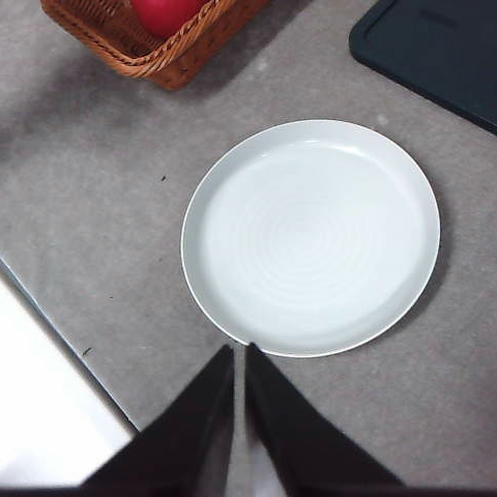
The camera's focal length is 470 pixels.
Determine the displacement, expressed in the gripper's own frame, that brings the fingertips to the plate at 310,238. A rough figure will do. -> Move the gripper 2 inches right, 2 inches down and 9 inches forward.
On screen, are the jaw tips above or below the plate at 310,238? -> In the picture, the jaw tips are below the plate at 310,238.
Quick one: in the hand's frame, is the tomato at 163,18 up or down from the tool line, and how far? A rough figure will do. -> Go 4 inches up.
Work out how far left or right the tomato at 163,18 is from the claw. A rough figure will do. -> It's 3 inches left.
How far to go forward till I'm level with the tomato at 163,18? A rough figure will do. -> Still 15 inches.
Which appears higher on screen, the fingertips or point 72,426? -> In the camera image, the fingertips appear higher than point 72,426.
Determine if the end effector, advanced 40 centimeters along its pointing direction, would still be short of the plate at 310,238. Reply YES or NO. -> NO
